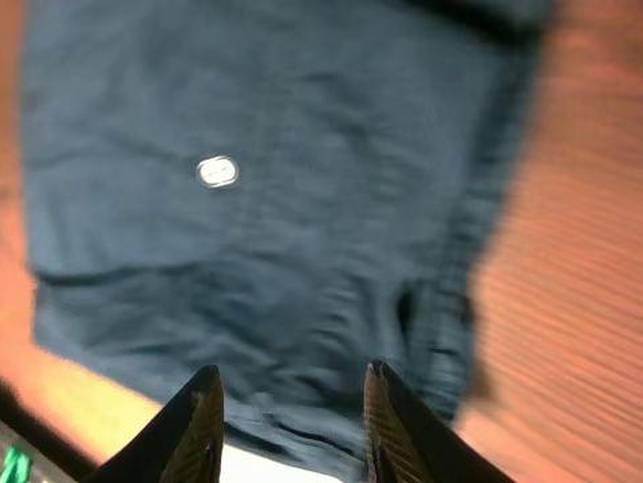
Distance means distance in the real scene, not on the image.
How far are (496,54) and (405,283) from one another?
11.1 centimetres

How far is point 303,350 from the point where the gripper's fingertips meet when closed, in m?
0.162

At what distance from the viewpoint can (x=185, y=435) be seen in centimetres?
6.3

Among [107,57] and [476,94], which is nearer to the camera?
[476,94]

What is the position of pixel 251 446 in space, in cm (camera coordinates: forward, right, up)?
(28.4, -4.7, -13.5)

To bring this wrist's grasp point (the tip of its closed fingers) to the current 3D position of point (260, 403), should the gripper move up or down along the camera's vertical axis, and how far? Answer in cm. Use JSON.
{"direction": "down", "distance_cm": 6.8}

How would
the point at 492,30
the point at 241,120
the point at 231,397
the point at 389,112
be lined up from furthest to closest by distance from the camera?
the point at 231,397
the point at 241,120
the point at 389,112
the point at 492,30

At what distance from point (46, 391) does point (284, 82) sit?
1.049ft

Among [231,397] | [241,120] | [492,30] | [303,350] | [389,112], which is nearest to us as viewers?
[492,30]

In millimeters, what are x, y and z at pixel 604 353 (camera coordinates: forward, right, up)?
(202, 126, -50)

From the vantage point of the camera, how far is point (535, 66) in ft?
0.602

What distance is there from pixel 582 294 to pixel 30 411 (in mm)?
421

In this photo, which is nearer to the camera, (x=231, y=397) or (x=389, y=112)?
(x=389, y=112)

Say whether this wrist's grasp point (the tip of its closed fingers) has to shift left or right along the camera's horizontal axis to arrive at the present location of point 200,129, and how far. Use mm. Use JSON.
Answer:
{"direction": "left", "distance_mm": 62}

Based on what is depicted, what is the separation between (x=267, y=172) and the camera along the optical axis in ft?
0.767

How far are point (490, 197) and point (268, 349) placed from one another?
150 millimetres

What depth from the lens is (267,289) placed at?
252 millimetres

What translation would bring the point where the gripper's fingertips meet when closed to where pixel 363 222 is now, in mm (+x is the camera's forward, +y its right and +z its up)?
(129, 28, 44)

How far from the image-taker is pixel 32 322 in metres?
0.330

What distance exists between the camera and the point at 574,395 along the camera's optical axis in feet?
0.692

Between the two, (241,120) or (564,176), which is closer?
(564,176)

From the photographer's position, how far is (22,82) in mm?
276

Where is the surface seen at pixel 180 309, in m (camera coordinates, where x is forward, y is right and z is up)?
(0.277, -0.092, -0.044)

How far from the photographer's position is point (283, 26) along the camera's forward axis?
21.2cm

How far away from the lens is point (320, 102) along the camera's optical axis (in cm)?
21.5

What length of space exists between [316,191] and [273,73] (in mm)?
64

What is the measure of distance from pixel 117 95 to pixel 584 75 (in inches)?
9.49
